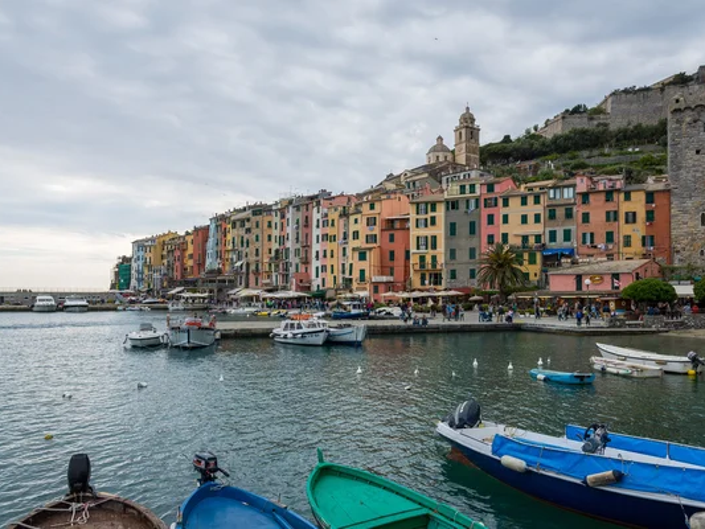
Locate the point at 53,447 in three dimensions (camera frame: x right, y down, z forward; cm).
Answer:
(-963, 591, 1813)

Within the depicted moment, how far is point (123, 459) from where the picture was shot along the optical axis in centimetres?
1682

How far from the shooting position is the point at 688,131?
6301 cm

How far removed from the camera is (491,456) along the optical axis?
14.0m

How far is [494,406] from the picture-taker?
2247 centimetres

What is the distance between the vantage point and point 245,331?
50067 mm

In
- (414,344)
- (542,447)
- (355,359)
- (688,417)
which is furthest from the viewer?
(414,344)

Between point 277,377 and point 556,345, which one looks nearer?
point 277,377

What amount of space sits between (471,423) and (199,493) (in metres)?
8.02

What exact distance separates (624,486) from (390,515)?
5055mm

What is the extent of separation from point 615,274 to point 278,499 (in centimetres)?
5177

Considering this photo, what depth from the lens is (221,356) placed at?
1531 inches

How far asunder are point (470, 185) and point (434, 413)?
181ft

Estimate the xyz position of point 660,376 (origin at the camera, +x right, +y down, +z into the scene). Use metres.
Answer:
(16.38, 5.94, 28.98)

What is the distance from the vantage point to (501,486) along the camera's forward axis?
14217 mm

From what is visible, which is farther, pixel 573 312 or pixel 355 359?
pixel 573 312

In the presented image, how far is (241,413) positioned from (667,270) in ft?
178

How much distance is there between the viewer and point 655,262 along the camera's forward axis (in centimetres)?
5914

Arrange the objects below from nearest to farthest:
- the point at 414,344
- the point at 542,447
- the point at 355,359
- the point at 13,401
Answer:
the point at 542,447
the point at 13,401
the point at 355,359
the point at 414,344

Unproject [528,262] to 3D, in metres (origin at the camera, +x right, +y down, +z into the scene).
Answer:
(21.78, -0.23, 67.92)

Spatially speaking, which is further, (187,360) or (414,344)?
(414,344)

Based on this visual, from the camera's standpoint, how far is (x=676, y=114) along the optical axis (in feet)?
208

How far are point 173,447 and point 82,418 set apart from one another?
247 inches
